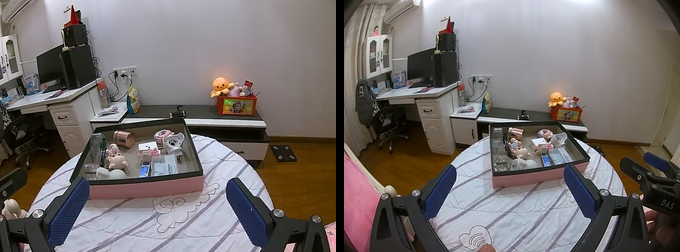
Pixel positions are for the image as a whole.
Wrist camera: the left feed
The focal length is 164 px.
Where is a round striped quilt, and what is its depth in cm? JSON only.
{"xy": [149, 237], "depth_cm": 24.4}
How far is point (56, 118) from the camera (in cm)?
123.9
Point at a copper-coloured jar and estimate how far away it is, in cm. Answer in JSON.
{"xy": [124, 138], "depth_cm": 45.7}
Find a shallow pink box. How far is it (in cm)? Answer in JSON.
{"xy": [145, 188], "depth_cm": 30.9}
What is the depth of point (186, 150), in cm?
43.9
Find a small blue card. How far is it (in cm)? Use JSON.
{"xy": [144, 171], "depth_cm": 36.4}
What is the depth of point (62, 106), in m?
1.157
